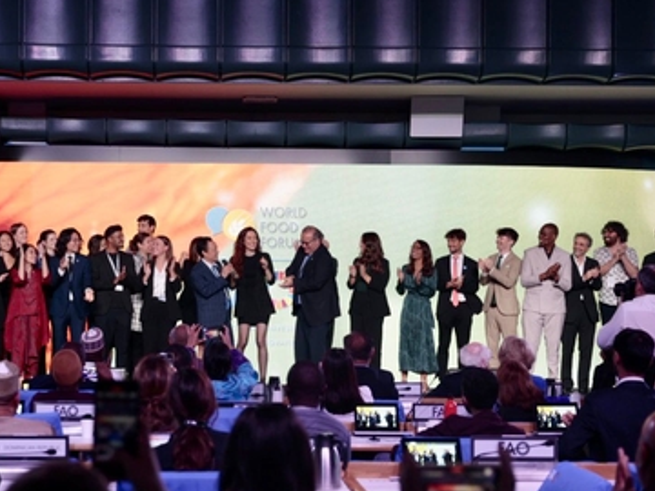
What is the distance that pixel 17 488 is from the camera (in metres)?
2.27

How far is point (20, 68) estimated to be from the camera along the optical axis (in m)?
17.4

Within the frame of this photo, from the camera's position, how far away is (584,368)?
698 inches

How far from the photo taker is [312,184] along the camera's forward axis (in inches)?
763

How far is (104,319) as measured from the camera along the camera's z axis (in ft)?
55.8

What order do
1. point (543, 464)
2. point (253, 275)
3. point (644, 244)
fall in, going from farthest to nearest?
point (644, 244) → point (253, 275) → point (543, 464)

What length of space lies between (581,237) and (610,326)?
8.25m

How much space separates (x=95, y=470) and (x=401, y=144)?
1712 centimetres

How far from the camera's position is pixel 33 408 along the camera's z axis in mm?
8674

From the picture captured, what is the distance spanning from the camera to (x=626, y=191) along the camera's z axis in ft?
65.5

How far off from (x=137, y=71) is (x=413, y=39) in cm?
328

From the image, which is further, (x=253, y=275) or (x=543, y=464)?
(x=253, y=275)

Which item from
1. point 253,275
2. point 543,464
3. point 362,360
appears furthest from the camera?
point 253,275

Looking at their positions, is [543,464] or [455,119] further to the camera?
[455,119]

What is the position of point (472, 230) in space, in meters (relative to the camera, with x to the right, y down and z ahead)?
(1.89, -0.20, 19.70)

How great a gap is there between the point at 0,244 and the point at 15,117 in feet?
9.73

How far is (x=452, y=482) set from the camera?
2343 mm

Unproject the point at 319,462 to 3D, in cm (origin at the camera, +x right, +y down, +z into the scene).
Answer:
(-3, 88, 603)

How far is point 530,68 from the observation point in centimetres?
1783

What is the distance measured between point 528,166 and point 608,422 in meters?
13.2

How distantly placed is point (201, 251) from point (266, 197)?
265 cm

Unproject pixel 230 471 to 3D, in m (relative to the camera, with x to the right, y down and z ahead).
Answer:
(-0.24, 0.55, 3.64)

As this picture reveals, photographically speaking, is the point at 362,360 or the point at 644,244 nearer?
the point at 362,360
